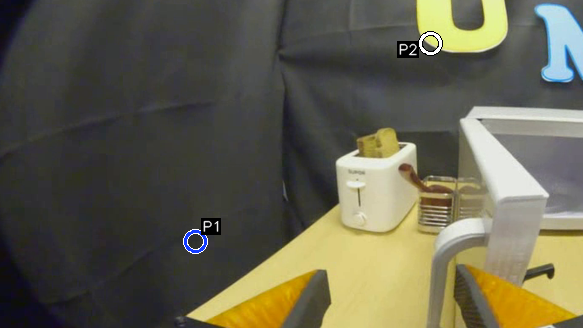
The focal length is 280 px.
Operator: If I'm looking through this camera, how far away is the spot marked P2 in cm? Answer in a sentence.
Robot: Looking through the camera, the spot marked P2 is about 71.5 cm away.
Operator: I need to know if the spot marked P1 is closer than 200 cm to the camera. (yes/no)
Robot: Yes
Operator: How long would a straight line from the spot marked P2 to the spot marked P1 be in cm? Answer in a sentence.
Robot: From the spot marked P2 to the spot marked P1 it is 102.0 cm.
